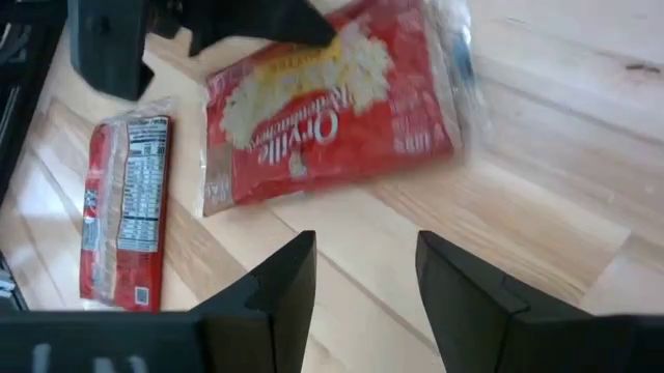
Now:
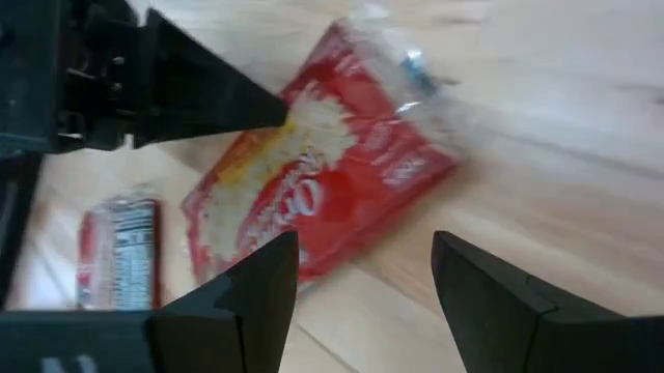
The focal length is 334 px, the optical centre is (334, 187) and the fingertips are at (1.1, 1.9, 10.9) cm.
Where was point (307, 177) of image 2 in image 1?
[333, 109]
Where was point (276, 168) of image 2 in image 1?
[307, 88]
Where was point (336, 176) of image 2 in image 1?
[358, 120]
